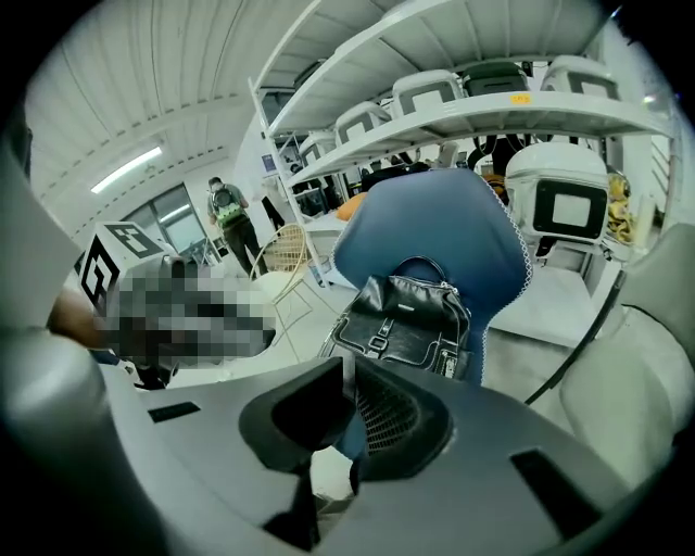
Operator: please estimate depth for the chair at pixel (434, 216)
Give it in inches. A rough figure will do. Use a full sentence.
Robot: The camera is separated from the chair at pixel (434, 216) by 13 in.
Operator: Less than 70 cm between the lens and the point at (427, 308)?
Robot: Yes
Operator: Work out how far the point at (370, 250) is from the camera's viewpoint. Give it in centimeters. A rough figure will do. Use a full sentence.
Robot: The point at (370, 250) is at a depth of 44 cm.
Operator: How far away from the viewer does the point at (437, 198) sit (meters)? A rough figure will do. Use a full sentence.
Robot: In camera coordinates, the point at (437, 198) has a depth of 0.32 m.
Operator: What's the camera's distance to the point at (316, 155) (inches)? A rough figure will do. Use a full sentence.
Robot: From the lens, the point at (316, 155) is about 38 in away.
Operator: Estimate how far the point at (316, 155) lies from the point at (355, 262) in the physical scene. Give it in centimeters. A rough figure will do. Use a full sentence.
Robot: Measured point to point, the point at (355, 262) and the point at (316, 155) are 99 cm apart.
